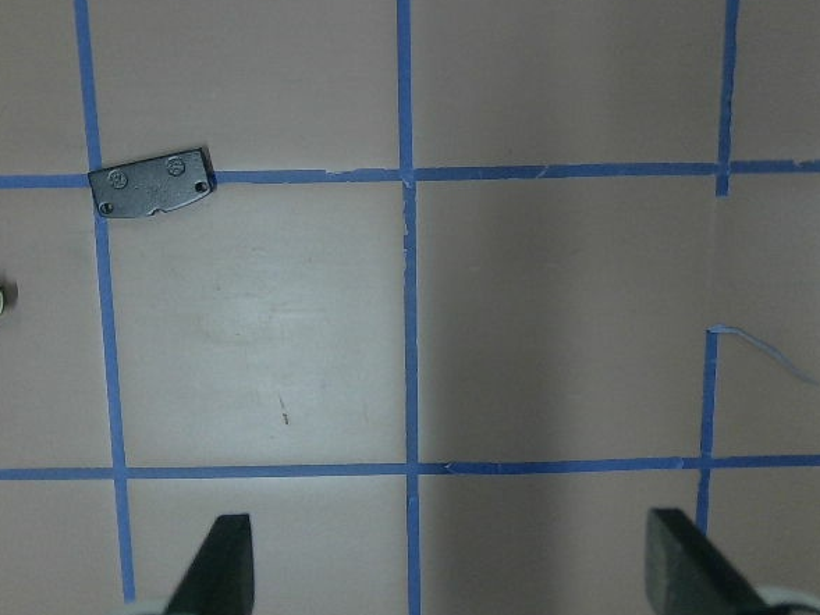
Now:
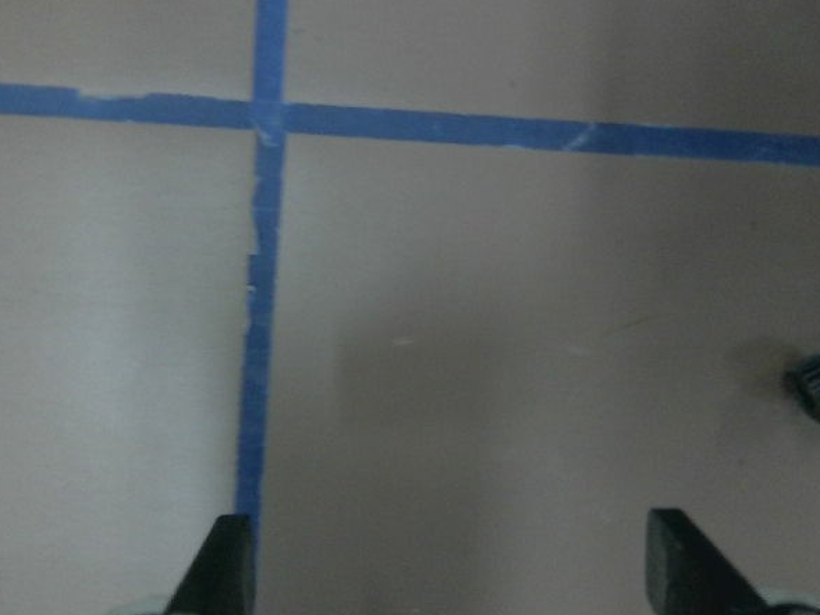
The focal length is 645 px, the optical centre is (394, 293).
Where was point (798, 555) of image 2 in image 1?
[664, 354]
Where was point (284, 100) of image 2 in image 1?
[414, 167]
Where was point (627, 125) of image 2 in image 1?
[562, 165]
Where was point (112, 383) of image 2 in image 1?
[343, 299]
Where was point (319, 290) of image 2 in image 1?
[434, 248]
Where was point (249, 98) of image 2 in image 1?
[399, 167]
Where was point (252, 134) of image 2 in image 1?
[401, 183]
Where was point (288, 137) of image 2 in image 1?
[417, 183]
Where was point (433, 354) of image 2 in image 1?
[486, 273]
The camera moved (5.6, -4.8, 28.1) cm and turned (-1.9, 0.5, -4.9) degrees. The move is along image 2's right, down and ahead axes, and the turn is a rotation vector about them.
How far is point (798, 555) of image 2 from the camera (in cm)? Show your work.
Match in image 1: (664, 354)
Lens distortion: small
Corrected for the turn = (664, 354) rotated by (1.9, -0.5, 4.9) degrees = (651, 355)
Disparity in y = 355 - 555 = -200 px
Pixels from centre = 355 - 293 = 62 px
Depth = (focal length · move down - pixels from centre · move ahead) / disparity = (645 · (-4.8) - 62 · 28.1) / (-200) = (-3096 - 1742.2) / (-200) = -4838.2 / (-200) = 24.2 cm
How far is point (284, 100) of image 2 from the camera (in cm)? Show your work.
Match in image 1: (414, 167)
Lens distortion: small
Corrected for the turn = (414, 167) rotated by (1.9, -0.5, 4.9) degrees = (420, 147)
Disparity in x = 420 - 284 = 136 px
Pixels from centre = 420 - 394 = 26 px
Depth = (focal length · move right - pixels from centre · move ahead) / disparity = (645 · 5.6 - 26 · 28.1) / 136 = (3612 - 730.6) / 136 = 2881.4 / 136 = 21.2 cm
